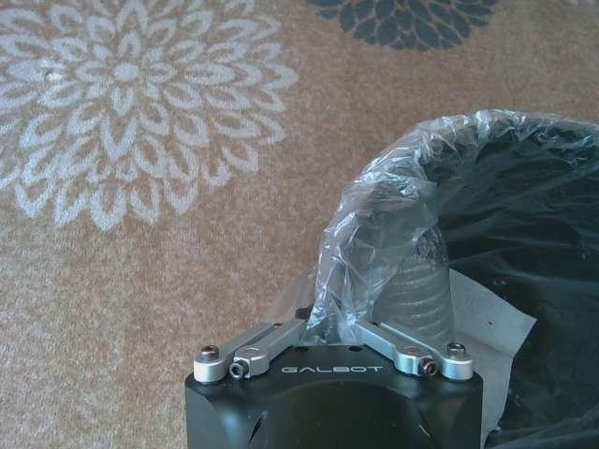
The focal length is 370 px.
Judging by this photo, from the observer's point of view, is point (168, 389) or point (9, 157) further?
point (9, 157)

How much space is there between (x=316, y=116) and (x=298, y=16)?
0.592 ft

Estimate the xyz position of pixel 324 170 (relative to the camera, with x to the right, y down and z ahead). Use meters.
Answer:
(0.030, -0.075, 0.472)

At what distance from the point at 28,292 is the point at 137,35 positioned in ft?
1.190

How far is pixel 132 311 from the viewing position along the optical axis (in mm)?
388

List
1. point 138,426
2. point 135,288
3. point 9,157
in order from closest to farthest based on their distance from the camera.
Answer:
point 138,426 → point 135,288 → point 9,157

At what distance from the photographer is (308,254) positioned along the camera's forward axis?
0.433 metres

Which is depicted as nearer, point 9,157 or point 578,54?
point 9,157

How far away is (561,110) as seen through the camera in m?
0.554

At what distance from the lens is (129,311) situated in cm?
38.8

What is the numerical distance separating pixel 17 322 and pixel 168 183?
0.209 m

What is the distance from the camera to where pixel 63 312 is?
38.0 centimetres

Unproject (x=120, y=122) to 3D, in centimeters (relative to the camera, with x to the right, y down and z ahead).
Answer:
(-22.6, -13.5, 45.9)

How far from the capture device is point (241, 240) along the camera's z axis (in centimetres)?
42.8

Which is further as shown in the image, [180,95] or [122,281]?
[180,95]

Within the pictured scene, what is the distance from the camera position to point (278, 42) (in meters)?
0.532

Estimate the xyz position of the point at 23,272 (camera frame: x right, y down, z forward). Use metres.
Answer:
(-0.294, 0.046, 0.388)

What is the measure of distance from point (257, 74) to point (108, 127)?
0.208 meters

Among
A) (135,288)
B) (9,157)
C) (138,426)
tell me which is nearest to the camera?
(138,426)

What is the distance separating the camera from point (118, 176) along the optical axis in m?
0.436

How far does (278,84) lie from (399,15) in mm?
244

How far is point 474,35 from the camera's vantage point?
1.918 feet

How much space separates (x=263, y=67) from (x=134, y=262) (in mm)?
314
